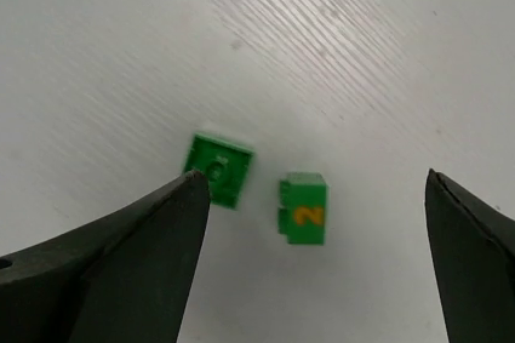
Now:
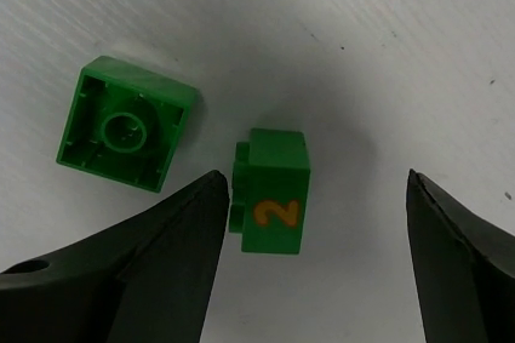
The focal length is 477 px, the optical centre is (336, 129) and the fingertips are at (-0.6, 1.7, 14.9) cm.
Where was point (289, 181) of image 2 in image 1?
[313, 194]
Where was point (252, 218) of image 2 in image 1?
[293, 220]
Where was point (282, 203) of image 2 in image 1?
[311, 208]
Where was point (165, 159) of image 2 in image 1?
[239, 188]
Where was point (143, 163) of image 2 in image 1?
[226, 190]
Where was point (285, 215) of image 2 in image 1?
[313, 217]
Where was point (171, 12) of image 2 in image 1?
[239, 105]
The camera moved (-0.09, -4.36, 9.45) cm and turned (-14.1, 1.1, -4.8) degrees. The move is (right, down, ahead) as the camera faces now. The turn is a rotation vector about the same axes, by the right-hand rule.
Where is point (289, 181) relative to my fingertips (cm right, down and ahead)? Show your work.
Same point in image 1: (313, 194)
Lens distortion: small
Corrected for the turn = (313, 194) rotated by (14.1, -1.1, 4.8) degrees = (303, 74)
Parallax in y = 74 - 181 = -107 px
Pixels from centre = 74 - 129 = -55 px
Depth = (focal length × move down - pixels from centre × move ahead) / parallax = (477 × (-4.36) - (-55) × 9.45) / (-107) = (-2079.72 - (-519.75)) / (-107) = -1559.97 / (-107) = 14.6 cm
Right of the camera = (x - centre x) × depth / focal length = (289 - 336) × 14.6 / 477 = -1.4 cm
Down from the camera = (y - centre y) × depth / focal length = (181 - 129) × 14.6 / 477 = 1.6 cm
From the fingertips = (right, down, depth) - fingertips = (-1.4, 1.6, 14.6) - (-0.6, 1.7, 14.9) = (-0.8, -0.1, -0.3) cm
Would closing now pinch that exact spot? yes
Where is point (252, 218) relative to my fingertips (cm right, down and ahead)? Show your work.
Same point in image 1: (293, 220)
Lens distortion: small
Corrected for the turn = (293, 220) rotated by (14.1, -1.1, 4.8) degrees = (282, 97)
Parallax in y = 97 - 218 = -121 px
Pixels from centre = 97 - 129 = -32 px
Depth = (focal length × move down - pixels from centre × move ahead) / parallax = (477 × (-4.36) - (-32) × 9.45) / (-121) = (-2079.72 - (-302.4)) / (-121) = -1777.32 / (-121) = 14.7 cm
Right of the camera = (x - centre x) × depth / focal length = (252 - 336) × 14.7 / 477 = -2.6 cm
Down from the camera = (y - centre y) × depth / focal length = (218 - 129) × 14.7 / 477 = 2.7 cm
From the fingertips = (right, down, depth) - fingertips = (-2.6, 2.7, 14.7) - (-0.6, 1.7, 14.9) = (-2.0, 1.0, -0.2) cm
Would closing now pinch that exact spot? yes
